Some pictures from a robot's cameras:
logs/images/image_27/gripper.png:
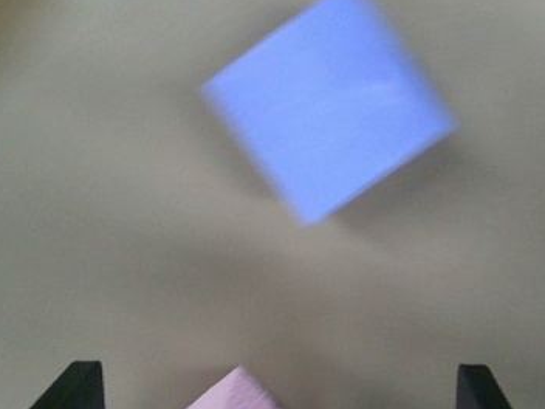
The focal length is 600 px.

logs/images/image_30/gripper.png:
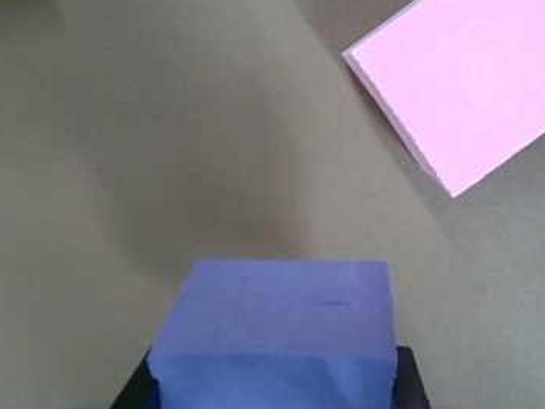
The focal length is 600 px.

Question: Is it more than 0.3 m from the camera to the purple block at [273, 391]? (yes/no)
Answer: No

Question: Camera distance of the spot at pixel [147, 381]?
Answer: 0.143 m

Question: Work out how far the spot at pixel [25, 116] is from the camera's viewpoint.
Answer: 0.261 m

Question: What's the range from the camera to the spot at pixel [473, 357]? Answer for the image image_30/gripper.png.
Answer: 0.271 m

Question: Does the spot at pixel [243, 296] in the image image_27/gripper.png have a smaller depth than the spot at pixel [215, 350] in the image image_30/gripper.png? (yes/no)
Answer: No

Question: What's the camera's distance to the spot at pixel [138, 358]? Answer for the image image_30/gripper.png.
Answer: 0.283 m

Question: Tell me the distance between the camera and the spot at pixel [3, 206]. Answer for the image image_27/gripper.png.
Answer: 0.277 m

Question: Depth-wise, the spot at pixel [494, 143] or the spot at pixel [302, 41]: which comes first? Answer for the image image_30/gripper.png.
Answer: The spot at pixel [494, 143]

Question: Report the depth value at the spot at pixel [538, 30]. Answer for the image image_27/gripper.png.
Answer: 0.241 m

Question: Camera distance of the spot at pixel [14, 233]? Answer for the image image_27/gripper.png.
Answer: 0.278 m

